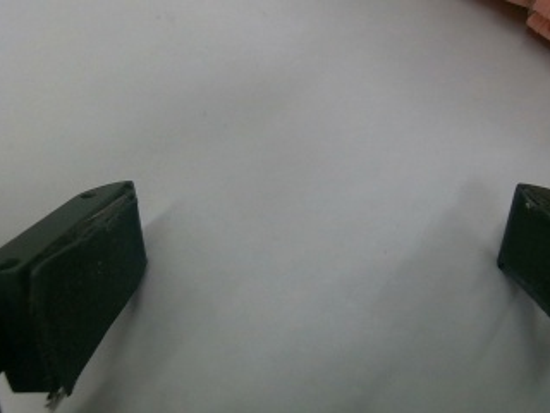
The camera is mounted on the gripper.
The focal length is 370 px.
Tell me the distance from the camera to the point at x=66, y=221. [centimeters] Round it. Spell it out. Seven centimetres
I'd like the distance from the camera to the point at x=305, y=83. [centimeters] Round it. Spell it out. Eleven centimetres
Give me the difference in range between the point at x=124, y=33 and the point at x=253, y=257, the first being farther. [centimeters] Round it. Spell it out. Three centimetres
